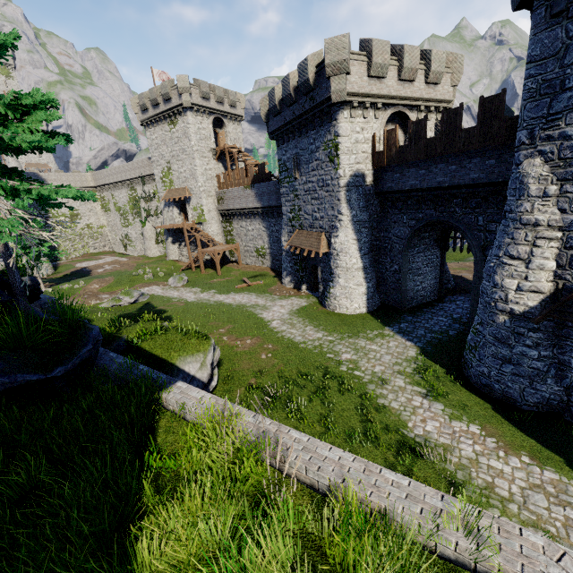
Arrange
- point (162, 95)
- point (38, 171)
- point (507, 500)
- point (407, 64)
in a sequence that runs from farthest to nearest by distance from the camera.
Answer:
point (38, 171), point (162, 95), point (407, 64), point (507, 500)

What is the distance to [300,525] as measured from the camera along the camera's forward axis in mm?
3463

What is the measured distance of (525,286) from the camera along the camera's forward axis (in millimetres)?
10492

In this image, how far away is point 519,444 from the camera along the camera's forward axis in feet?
31.5

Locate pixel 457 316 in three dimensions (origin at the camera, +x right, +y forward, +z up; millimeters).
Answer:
(11543, 19391, -2030)

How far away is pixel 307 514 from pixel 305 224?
22636 mm

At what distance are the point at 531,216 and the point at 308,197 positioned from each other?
51.2ft

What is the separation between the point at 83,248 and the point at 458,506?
69.3 meters

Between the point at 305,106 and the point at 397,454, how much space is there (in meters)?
21.3

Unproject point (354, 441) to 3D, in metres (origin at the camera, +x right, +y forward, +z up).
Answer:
(2.47, 10.33, -5.60)

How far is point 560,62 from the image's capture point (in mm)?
8836

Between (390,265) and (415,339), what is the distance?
6453 mm

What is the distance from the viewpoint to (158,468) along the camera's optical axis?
4.33m

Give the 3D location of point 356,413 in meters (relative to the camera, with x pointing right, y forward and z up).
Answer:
(2.86, 11.66, -5.16)

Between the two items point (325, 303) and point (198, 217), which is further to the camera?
point (198, 217)

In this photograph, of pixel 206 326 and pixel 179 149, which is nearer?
pixel 206 326

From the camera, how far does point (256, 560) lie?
2.81 metres

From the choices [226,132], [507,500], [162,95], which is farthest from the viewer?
[226,132]

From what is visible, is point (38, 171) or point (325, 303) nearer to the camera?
point (325, 303)

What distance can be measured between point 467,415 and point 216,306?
1987cm

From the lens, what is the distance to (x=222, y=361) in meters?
16.5

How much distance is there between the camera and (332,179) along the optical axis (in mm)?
20000

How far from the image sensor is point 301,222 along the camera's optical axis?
25172mm
